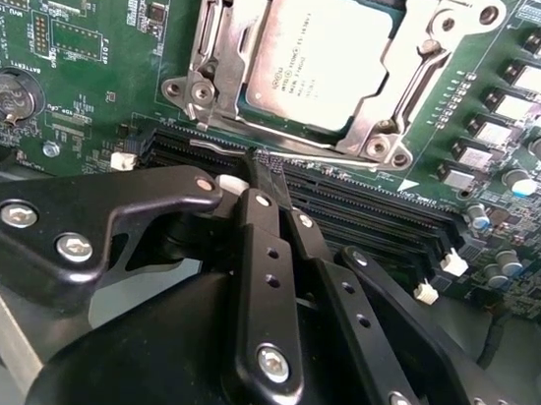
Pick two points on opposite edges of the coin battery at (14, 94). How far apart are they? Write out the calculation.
Physical size ≈ 2.2 cm
Edges: (5, 68), (23, 120)
Size in the image = sqrt((23 - 5)^2 + (120 - 68)^2) = 55 px
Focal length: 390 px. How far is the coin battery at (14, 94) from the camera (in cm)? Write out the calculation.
Depth = focal length * physical size / size in the image = 390 * 2.2 / 55 = 15.6 cm
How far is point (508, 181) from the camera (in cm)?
14.8
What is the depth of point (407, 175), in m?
0.158
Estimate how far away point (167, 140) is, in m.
0.162
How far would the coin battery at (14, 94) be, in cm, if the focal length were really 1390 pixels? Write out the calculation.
Depth = focal length * physical size / size in the image = 1390 * 2.2 / 55 = 55.6 cm
